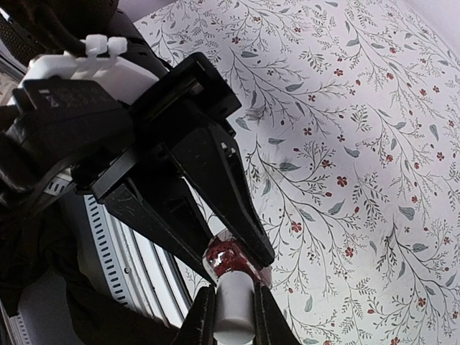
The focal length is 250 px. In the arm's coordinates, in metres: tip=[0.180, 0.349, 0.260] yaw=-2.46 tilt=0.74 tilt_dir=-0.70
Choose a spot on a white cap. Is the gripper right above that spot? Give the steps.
White cap: at (233, 326)
Where the gripper would land: (263, 256)
Gap right in the image ≈ 0.004 m
Gap up in the image ≈ -0.005 m
Image right, in the arm's axes = (cos(yaw), sin(yaw)) = (cos(-2.46), sin(-2.46)) = (-0.777, -0.630)
Image up, in the arm's axes = (-sin(yaw), cos(yaw)) = (0.630, -0.777)
Move = gap right * image right + gap up * image up = 0.004 * (-0.777, -0.630) + (-0.005) * (0.630, -0.777) = (-0.006, 0.001) m
Target = tip + move = (0.180, 0.349) + (-0.006, 0.001) = (0.174, 0.350) m
Length of the move = sqrt((-0.006)^2 + 0.001^2) = 0.006 m
Lined up (within 0.02 m)? 0.006 < 0.02, so yes
